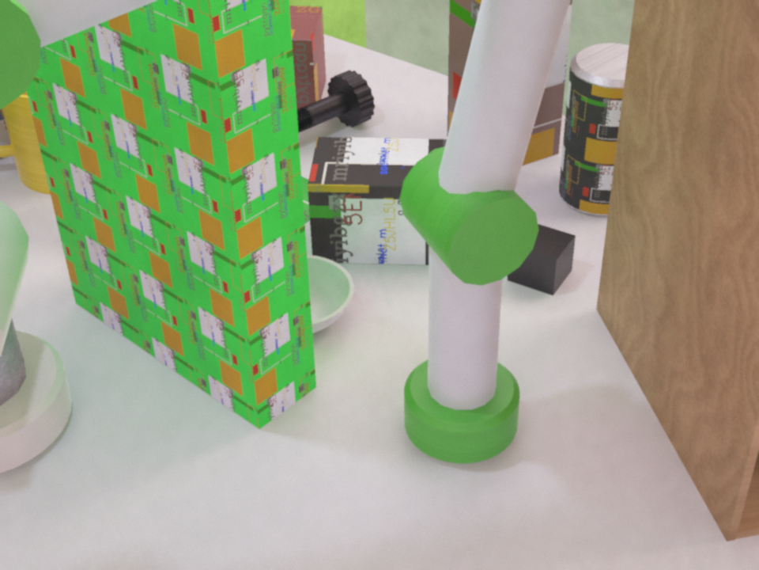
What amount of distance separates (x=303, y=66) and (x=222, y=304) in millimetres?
385

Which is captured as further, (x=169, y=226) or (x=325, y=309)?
(x=325, y=309)

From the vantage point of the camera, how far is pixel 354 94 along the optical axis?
1.02 m

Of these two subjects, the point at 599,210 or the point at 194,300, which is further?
the point at 599,210

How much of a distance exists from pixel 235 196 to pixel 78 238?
203 millimetres

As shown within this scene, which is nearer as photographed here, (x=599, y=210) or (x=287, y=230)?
(x=287, y=230)

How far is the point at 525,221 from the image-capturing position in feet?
2.06

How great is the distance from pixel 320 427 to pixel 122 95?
24.3 centimetres

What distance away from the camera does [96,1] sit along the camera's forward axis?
49.3 cm

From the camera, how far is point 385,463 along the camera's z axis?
728 mm

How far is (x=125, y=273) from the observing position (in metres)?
0.78

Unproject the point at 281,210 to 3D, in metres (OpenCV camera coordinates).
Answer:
(-0.057, -0.043, 0.677)

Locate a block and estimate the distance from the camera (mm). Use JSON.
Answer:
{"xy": [546, 261], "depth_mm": 839}

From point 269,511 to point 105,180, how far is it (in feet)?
0.75

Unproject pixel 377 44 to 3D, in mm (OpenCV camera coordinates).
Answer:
(-3, -313, 1526)

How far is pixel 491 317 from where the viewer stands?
67.6 centimetres

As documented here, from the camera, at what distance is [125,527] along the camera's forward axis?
27.24 inches

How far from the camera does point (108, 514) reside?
70.0 cm
